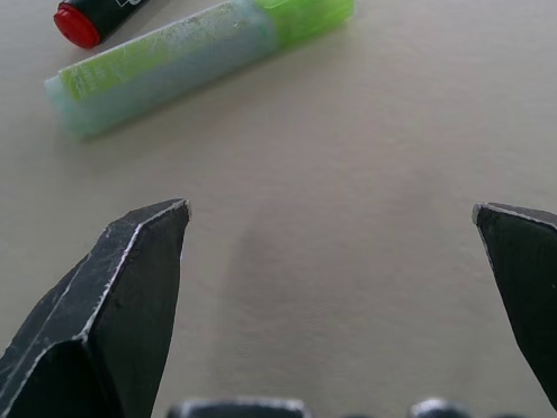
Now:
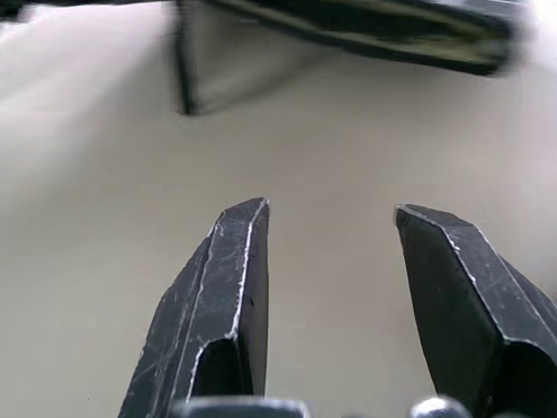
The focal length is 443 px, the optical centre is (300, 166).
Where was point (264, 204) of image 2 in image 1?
on the gripper
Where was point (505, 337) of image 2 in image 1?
on the gripper
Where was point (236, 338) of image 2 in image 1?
on the gripper
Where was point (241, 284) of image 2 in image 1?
on the gripper
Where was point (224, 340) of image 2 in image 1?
on the gripper
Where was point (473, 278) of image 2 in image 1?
on the gripper
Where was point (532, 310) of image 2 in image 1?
on the gripper
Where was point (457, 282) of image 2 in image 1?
on the gripper
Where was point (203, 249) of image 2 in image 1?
on the gripper
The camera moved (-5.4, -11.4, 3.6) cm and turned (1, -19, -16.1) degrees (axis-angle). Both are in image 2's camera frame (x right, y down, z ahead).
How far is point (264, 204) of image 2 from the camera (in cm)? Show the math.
Same point in image 1: it moves with the camera, so can't triangulate
Depth ≈ 8.7 cm
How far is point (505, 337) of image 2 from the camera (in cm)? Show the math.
Same point in image 1: it moves with the camera, so can't triangulate
Depth ≈ 5.8 cm
